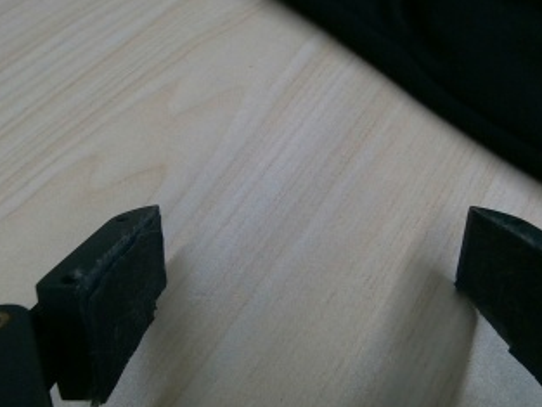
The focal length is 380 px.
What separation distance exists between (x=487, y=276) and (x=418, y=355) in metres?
0.03

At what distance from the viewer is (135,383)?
0.09 m

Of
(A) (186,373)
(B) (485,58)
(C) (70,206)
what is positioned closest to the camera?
(A) (186,373)

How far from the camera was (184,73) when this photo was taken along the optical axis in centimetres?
14.4

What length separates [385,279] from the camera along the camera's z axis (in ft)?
0.35

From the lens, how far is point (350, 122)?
0.13 meters

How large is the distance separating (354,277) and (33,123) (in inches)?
4.76

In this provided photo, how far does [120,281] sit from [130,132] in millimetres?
73

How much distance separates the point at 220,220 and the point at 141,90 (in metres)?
0.06

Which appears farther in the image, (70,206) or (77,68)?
(77,68)

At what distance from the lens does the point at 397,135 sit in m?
0.13

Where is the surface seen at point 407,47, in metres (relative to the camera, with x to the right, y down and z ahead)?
(0.054, -0.061, 0.145)

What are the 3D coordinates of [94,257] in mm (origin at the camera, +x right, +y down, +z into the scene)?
(-32, 10, 69)

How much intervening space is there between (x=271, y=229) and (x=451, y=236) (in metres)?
0.05

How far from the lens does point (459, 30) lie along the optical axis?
0.484 feet

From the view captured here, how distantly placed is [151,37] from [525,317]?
0.16 meters

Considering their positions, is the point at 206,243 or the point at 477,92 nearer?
the point at 206,243

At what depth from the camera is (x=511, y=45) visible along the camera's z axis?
145mm

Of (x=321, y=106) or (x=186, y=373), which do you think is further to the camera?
(x=321, y=106)

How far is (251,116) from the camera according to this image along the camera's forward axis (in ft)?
0.44

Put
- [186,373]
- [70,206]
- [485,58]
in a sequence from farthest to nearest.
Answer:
[485,58] → [70,206] → [186,373]

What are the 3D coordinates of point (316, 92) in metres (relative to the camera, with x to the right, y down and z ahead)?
(0.017, -0.041, 0.138)

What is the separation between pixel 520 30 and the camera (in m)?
0.15
